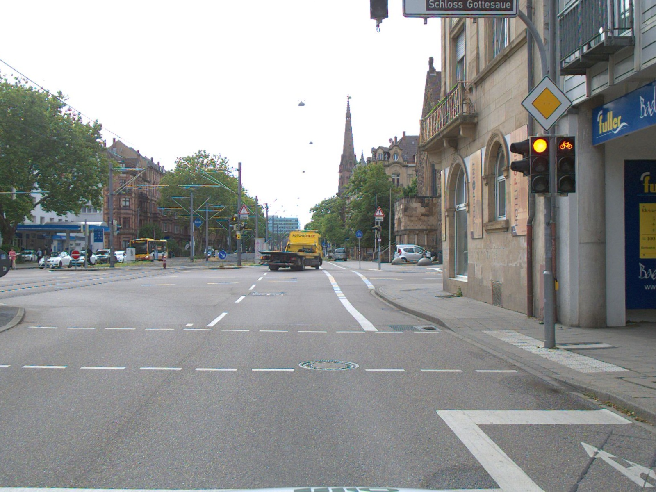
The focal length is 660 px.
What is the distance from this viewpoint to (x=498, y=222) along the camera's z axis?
15.8m

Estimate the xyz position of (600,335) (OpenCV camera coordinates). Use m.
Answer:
(4.56, 1.42, 11.20)

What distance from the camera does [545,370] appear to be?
8372 millimetres

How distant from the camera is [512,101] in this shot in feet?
49.0

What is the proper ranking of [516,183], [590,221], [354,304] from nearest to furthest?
[590,221] < [516,183] < [354,304]

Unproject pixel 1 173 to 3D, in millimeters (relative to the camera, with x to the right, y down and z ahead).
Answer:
(-32735, -6905, 65460)

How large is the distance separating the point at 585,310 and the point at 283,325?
18.5ft

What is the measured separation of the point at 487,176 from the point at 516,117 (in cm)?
241

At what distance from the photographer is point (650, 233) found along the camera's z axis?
41.1 ft

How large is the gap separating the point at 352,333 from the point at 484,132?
769cm

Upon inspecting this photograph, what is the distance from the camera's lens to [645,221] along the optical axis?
1253 centimetres

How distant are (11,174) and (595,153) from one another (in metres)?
66.8

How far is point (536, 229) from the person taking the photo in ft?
44.4

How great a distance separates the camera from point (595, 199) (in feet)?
40.2

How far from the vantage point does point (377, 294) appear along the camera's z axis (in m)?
23.3

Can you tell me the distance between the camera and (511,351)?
9777 millimetres

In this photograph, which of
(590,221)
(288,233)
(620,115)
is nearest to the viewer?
(620,115)

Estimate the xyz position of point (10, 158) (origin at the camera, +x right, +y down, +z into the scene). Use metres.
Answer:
(-32.26, -8.53, 66.38)

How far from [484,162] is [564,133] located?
4258mm

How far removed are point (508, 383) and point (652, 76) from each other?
6.50m

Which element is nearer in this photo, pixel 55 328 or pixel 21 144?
pixel 55 328

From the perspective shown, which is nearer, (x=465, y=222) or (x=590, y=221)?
(x=590, y=221)

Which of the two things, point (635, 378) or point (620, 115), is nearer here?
point (635, 378)
